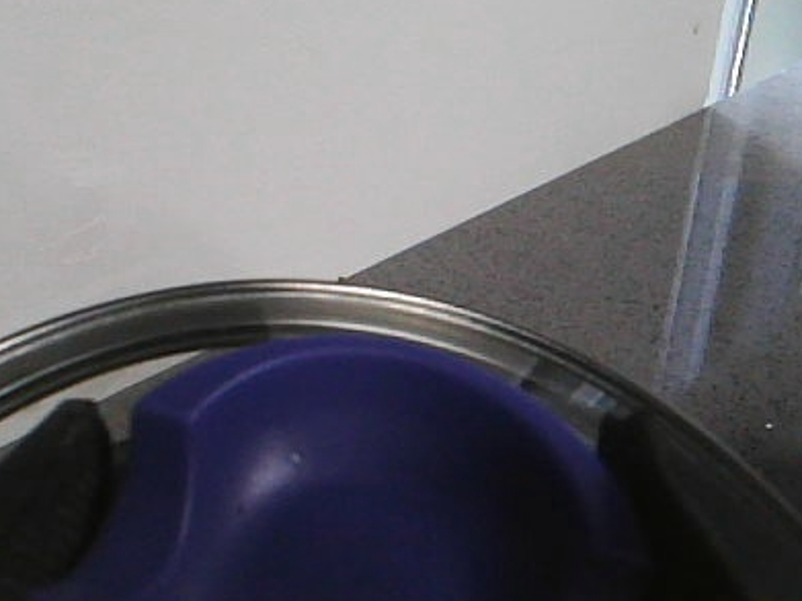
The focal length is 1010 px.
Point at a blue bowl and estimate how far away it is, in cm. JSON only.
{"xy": [357, 532], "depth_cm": 10.1}
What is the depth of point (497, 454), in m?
0.104
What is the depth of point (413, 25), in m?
0.489
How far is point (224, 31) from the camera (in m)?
0.413
